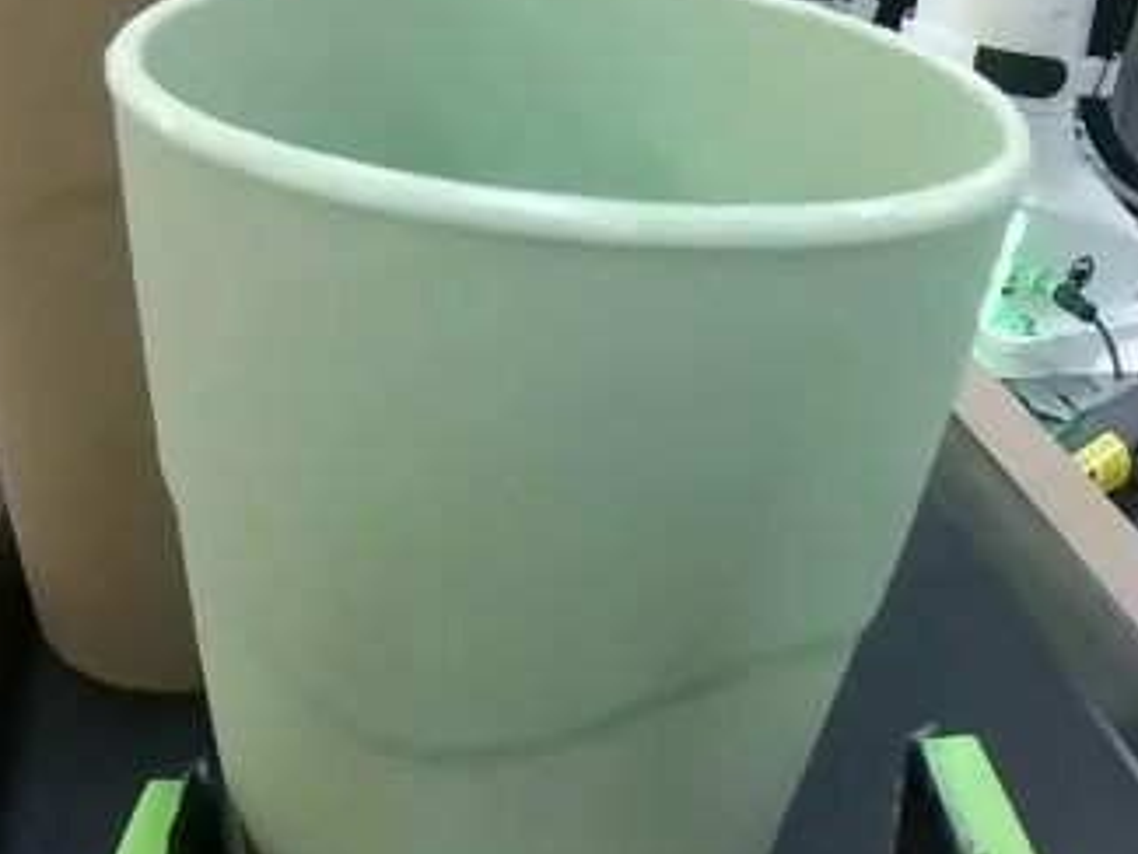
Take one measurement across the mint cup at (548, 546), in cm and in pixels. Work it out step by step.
True span: about 7.0 cm
Endpoints: (189, 596), (918, 495)
Span in the image = sqrt((918 - 189)^2 + (596 - 495)^2) = 736 px
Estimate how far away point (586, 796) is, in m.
0.112
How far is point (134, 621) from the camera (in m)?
0.239
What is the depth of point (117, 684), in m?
0.250
